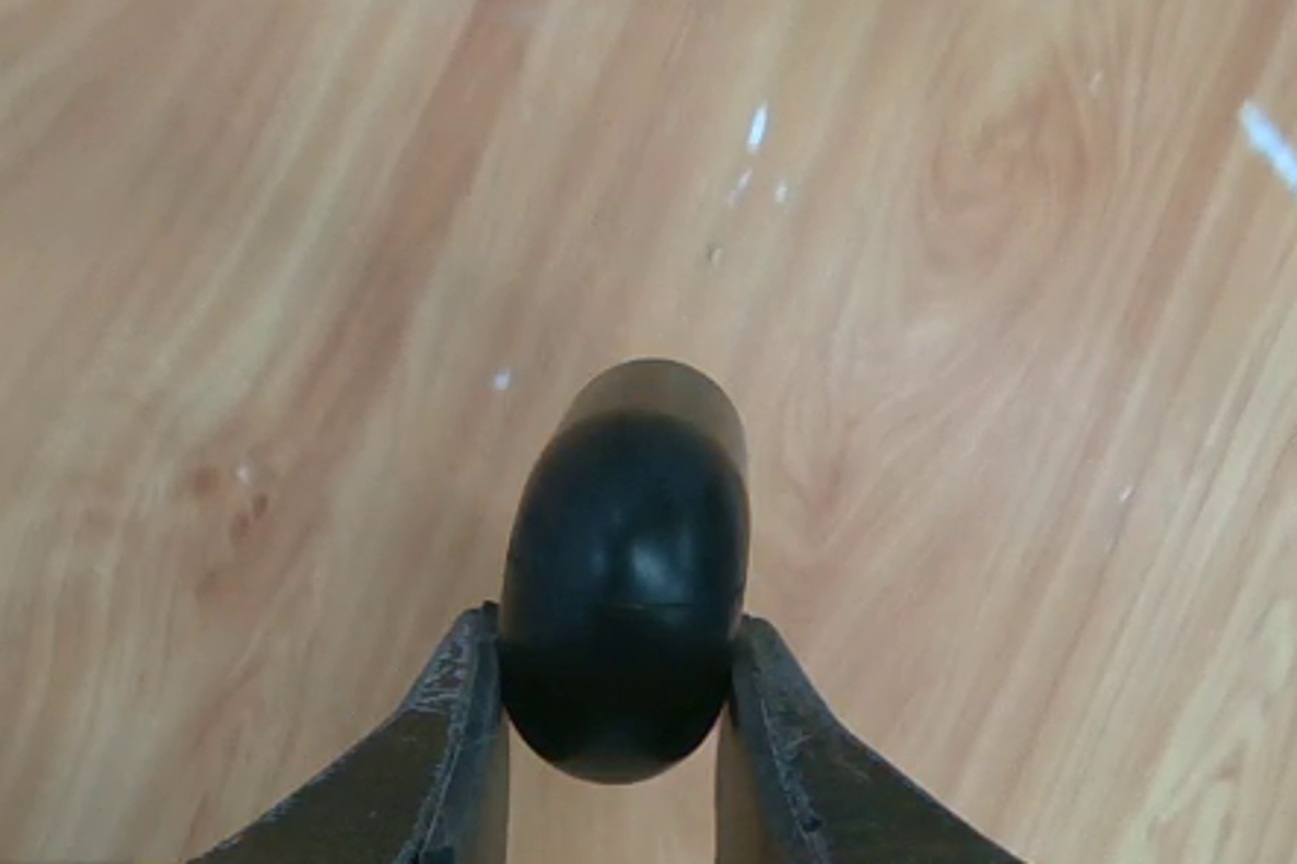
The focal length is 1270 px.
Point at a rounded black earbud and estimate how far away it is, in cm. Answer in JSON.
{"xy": [625, 584], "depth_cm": 11.5}
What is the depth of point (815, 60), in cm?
24.8
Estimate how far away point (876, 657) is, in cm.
23.8
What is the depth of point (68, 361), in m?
0.237
